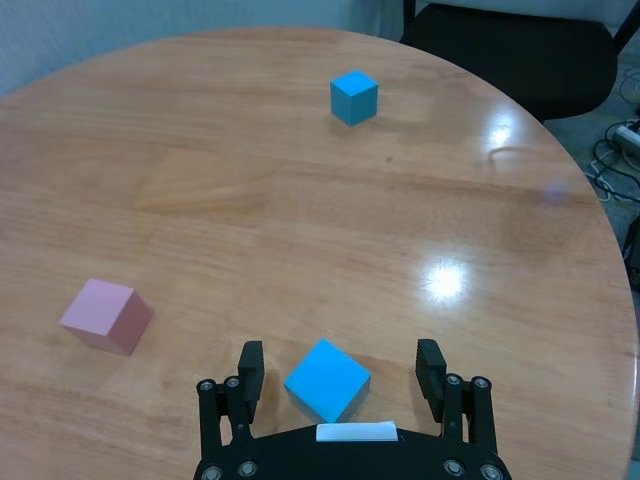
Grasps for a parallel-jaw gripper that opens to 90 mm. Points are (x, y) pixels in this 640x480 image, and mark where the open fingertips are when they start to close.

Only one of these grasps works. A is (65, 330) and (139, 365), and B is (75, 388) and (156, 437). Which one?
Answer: A

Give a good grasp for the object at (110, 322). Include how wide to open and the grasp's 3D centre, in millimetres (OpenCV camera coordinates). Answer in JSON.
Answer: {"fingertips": [[71, 386], [152, 272]], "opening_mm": 78, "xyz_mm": [-120, 48, 234]}

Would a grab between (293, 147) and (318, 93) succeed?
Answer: No

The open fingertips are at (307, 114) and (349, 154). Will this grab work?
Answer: No

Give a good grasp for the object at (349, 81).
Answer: [[328, 87], [379, 128]]

